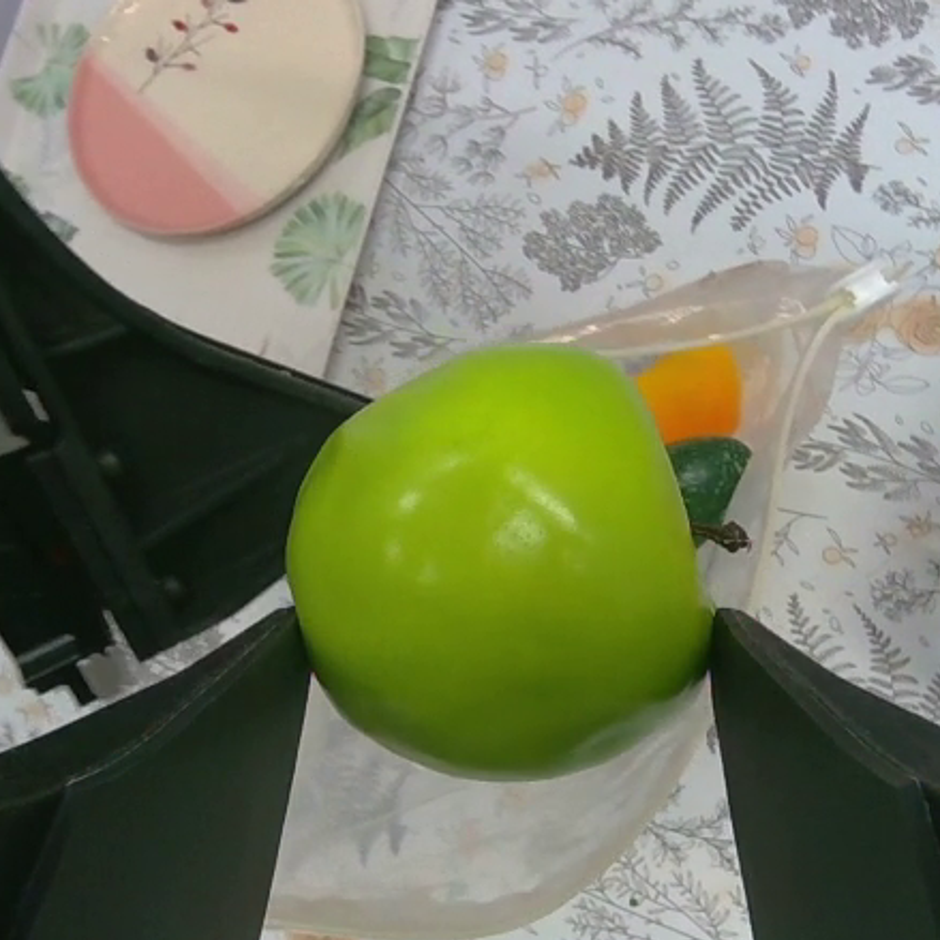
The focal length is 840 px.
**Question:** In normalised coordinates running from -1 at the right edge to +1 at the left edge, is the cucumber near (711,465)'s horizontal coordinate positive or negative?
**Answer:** Negative.

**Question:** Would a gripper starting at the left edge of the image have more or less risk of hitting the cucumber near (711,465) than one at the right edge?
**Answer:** Less.

